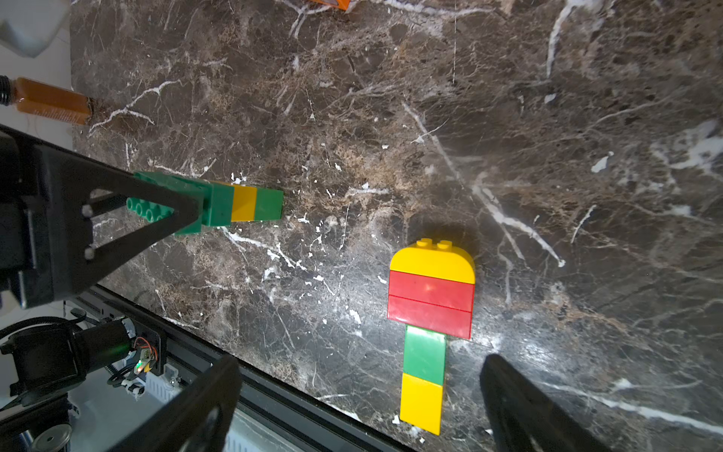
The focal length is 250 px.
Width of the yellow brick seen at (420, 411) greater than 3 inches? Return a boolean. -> False
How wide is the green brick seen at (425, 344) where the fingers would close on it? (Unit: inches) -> 1.2 inches
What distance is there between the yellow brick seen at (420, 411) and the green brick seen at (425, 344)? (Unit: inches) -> 2.1 inches
